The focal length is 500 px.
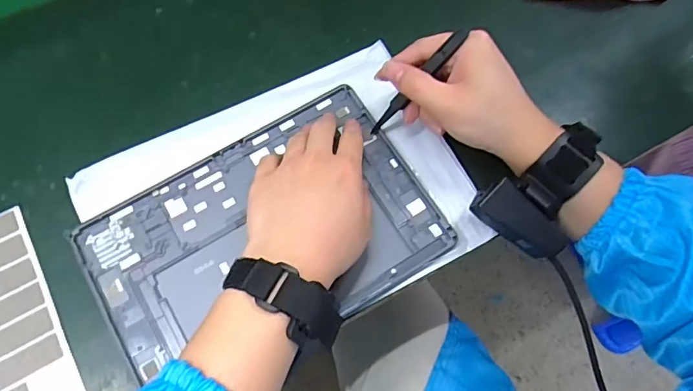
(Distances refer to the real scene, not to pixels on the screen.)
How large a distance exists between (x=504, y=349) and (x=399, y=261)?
815 millimetres

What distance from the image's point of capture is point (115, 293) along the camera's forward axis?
37.2cm

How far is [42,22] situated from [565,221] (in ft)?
1.59

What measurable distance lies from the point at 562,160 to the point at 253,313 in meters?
0.24

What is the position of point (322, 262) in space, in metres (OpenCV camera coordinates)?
(-0.014, 0.040, 0.298)

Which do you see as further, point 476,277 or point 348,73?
point 476,277

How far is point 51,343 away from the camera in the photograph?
1.192 ft

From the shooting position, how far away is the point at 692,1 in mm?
480

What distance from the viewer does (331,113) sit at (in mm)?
421

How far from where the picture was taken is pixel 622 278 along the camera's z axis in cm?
36.7

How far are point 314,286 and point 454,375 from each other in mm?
297

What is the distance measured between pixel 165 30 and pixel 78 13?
8.3 cm

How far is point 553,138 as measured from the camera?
358 millimetres

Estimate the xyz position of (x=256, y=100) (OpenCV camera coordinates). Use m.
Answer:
(-0.077, -0.082, 0.426)

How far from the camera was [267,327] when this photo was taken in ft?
0.88

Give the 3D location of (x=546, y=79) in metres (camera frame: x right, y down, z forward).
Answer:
(0.182, -0.106, 0.452)

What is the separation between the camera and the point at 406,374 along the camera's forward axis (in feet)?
1.73

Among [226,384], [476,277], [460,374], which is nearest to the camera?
[226,384]

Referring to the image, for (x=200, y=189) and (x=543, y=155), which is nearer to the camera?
(x=543, y=155)

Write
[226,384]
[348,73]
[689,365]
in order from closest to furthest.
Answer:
[226,384] < [689,365] < [348,73]

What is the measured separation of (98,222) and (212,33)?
19.6 cm

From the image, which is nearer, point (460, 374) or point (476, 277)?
point (460, 374)

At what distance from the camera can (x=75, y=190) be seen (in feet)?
1.29
